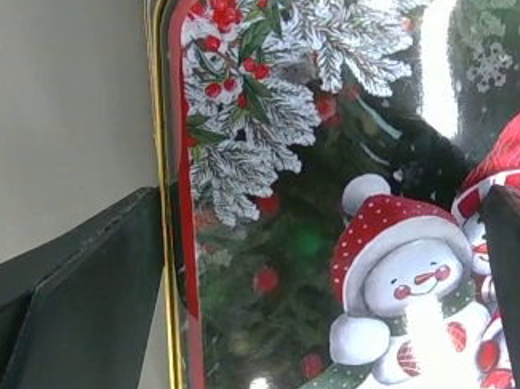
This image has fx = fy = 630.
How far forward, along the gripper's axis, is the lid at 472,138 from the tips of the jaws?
0.3 inches
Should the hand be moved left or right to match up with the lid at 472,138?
right
